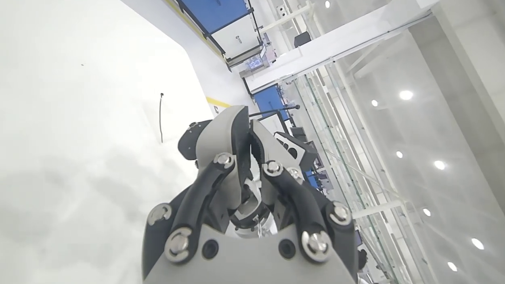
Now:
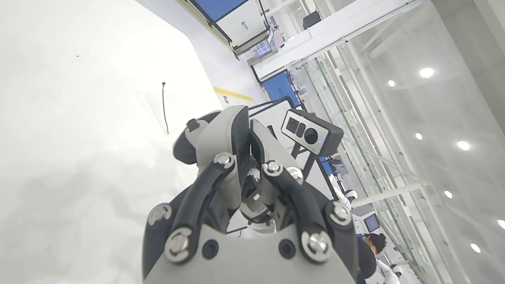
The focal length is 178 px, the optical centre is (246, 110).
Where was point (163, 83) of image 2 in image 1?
[161, 94]
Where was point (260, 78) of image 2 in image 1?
[251, 91]
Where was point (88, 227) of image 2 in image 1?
[81, 228]
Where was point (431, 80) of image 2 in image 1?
[410, 102]
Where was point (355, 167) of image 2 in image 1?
[339, 182]
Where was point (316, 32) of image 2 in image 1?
[306, 51]
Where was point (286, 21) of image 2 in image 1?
[279, 39]
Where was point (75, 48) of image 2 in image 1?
[81, 55]
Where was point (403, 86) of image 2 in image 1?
[385, 106]
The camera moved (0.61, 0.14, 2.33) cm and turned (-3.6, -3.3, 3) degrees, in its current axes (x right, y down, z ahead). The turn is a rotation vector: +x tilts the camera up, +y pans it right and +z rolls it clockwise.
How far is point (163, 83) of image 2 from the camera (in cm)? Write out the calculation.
Same point in image 1: (161, 94)
Lens distortion: small
Corrected for the turn = (161, 94) rotated by (3.6, 3.3, -3) degrees = (172, 87)
Disparity in x = 172 - 163 = 9 px, too small to triangulate
Depth ~ 40.3 cm
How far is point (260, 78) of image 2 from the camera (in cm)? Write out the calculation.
Same point in image 1: (251, 91)
Lens distortion: small
Corrected for the turn = (251, 91) rotated by (3.6, 3.3, -3) degrees = (260, 79)
Disparity in y = 79 - 78 = 1 px, too small to triangulate
Depth ~ 319.3 cm
